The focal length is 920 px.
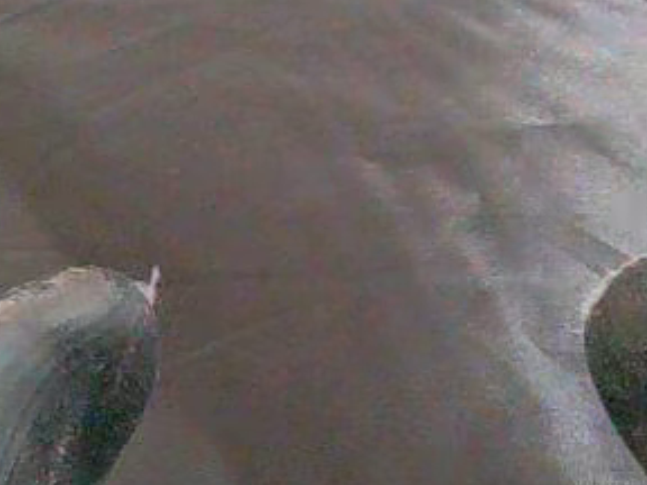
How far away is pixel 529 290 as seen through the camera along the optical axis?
0.669ft

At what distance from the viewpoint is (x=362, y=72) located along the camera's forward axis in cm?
25.8

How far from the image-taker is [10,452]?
65 mm

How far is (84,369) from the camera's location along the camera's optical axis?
0.262 ft

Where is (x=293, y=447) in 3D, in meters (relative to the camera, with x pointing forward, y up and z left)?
(0.174, -0.040, 0.006)

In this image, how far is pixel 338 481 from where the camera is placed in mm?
169

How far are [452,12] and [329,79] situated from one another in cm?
5.1

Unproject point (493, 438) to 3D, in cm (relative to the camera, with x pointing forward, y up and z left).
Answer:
(17.4, -3.7, -3.2)

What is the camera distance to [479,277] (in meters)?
0.21

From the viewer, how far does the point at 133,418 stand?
9.5 cm

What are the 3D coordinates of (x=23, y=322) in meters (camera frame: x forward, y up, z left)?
(0.078, -0.007, 0.026)

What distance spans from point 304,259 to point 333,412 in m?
0.04

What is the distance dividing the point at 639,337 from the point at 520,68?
183mm

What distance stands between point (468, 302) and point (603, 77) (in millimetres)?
103

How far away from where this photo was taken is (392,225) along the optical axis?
0.707ft

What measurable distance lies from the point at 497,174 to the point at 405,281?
45mm

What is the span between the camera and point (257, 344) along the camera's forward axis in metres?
0.19
